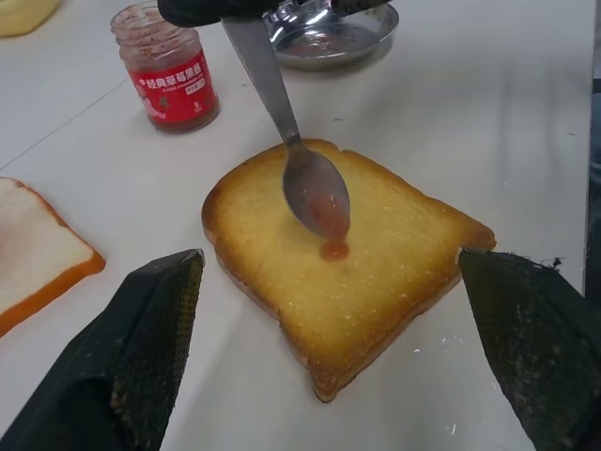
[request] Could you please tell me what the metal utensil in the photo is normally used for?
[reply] It is a spoon, which is normally used for scooping, stirring or eating food.
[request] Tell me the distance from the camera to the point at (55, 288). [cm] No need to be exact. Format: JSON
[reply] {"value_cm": 19}
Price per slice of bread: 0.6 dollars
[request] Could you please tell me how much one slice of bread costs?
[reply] One slice of bread costs 0.6 dollars.
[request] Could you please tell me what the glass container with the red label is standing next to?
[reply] The glass container is standing next to a shiny metal bowl.
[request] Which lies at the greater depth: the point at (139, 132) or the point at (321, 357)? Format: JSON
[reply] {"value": "point at (139, 132)"}
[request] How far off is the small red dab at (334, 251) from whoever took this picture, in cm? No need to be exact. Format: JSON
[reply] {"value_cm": 18}
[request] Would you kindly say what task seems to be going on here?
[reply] It looks like a red, jam-like spread is being put onto a slice of toasted bread.
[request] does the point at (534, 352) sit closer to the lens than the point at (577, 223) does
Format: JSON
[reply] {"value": true}
